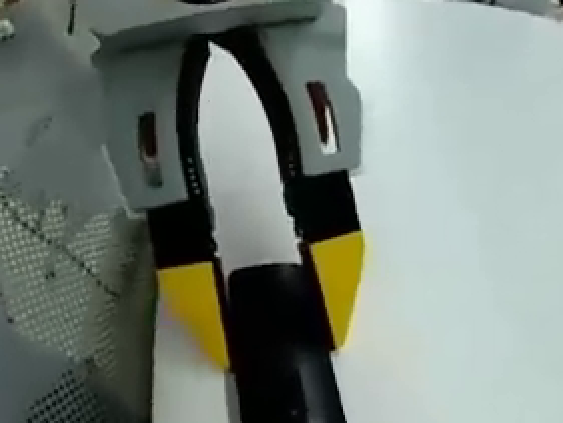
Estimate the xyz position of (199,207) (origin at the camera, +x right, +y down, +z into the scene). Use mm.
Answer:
(-29, -2, 150)

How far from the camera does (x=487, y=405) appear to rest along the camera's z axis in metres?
0.140

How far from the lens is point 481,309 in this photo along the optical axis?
0.176m

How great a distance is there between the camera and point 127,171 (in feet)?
0.477

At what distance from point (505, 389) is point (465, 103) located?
262mm

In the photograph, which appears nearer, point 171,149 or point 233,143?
point 171,149

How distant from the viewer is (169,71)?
0.462ft

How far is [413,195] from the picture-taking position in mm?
239

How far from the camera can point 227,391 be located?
15.6cm

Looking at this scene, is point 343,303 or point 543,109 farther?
point 543,109

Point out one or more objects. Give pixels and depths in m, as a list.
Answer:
- remote (295, 413): 0.136 m

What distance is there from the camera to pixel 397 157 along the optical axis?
0.270m

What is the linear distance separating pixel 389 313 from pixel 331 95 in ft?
0.317

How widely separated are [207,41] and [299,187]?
6.6 centimetres

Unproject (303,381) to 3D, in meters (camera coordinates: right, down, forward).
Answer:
(0.008, 0.062, 0.146)

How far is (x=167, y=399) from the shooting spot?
0.507 feet

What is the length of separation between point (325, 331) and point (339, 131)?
0.079 metres

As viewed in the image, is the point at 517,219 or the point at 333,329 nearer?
the point at 333,329
